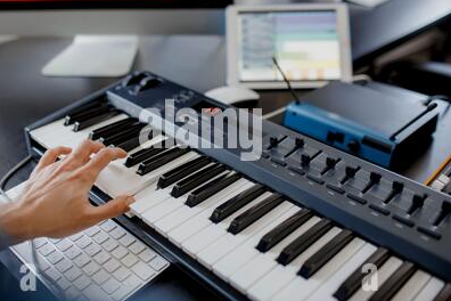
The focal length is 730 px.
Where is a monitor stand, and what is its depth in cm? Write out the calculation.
Location: (95, 57)
Endpoints: (42, 68), (137, 49)
Size in pixels = sqrt((137 - 42)^2 + (68 - 49)^2) = 97 px
Real size: about 18.0 cm
Distance from the camera = focal length * real size / size in pixels = 730 * 18.0 / 97 = 135.5 cm
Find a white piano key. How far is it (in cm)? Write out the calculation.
Location: (238, 237)
Endpoints: (199, 261), (290, 203)
Size in pixels = sqrt((290 - 199)^2 + (261 - 203)^2) = 108 px
Real size: about 12.8 cm
Distance from the camera = focal length * real size / size in pixels = 730 * 12.8 / 108 = 86.5 cm
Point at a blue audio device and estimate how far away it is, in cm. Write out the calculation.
Location: (366, 121)
Endpoints: (286, 110), (434, 130)
Size in pixels = sqrt((434 - 286)^2 + (130 - 110)^2) = 149 px
Real size: about 21.6 cm
Distance from the camera = focal length * real size / size in pixels = 730 * 21.6 / 149 = 105.8 cm
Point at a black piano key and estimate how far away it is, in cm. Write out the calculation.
Location: (255, 213)
Endpoints: (228, 230), (281, 195)
Size in pixels = sqrt((281 - 228)^2 + (230 - 195)^2) = 64 px
Real size: about 7.9 cm
Distance from the camera = focal length * real size / size in pixels = 730 * 7.9 / 64 = 90.1 cm
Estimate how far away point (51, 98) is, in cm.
125.3
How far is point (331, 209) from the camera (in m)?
0.890
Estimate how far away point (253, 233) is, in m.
0.884
